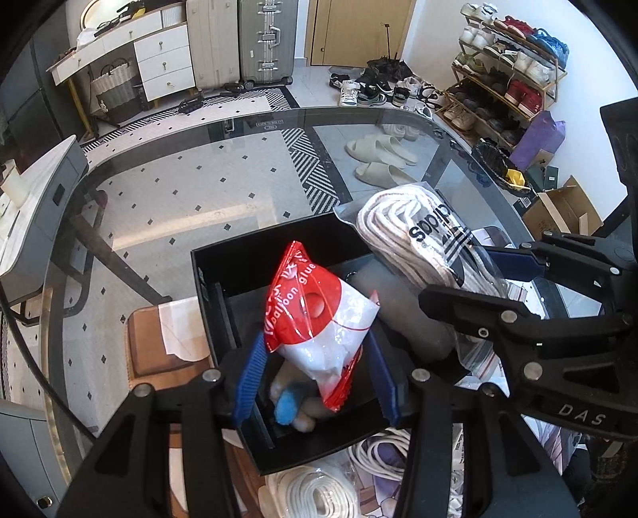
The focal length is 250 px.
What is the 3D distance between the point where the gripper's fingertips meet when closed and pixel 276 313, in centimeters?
3.3

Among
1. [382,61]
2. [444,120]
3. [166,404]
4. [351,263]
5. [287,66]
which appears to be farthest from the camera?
[382,61]

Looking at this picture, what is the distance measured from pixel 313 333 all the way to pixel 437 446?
0.232 ft

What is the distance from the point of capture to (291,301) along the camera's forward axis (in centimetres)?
10.9

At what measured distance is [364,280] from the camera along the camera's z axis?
0.16 metres

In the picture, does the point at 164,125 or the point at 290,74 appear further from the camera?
the point at 290,74

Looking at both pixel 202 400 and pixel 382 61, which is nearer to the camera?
pixel 202 400

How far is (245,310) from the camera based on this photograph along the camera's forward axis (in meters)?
0.18

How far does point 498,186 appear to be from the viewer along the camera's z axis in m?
0.61

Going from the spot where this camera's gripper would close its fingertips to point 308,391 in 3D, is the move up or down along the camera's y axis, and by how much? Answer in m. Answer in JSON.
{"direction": "down", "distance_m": 0.042}

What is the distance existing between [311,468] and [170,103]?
1.86 m

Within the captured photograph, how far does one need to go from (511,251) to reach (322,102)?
4.730ft

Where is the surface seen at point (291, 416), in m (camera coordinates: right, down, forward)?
(-0.015, 0.086, 0.120)

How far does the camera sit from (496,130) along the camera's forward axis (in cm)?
95.1

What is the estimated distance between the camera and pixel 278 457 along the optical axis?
8.8 centimetres

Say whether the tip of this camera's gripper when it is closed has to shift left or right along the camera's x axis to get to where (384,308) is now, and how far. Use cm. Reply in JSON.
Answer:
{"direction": "right", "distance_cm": 4.4}

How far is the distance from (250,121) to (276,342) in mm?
347

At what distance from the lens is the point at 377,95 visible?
1.15 metres

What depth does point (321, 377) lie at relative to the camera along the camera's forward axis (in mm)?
103

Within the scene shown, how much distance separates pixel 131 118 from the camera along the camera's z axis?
1082 millimetres

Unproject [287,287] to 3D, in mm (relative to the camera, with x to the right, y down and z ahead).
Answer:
(-14, 10, 112)

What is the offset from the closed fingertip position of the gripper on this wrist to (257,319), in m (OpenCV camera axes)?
(-0.044, 0.006, 0.045)

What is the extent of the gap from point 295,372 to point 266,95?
1.55 metres

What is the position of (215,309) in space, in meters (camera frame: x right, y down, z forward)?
(-0.060, 0.026, 0.134)

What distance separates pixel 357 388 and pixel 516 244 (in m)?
0.33

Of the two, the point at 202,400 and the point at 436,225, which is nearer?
the point at 202,400

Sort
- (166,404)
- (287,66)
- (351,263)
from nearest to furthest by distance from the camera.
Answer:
(166,404), (351,263), (287,66)
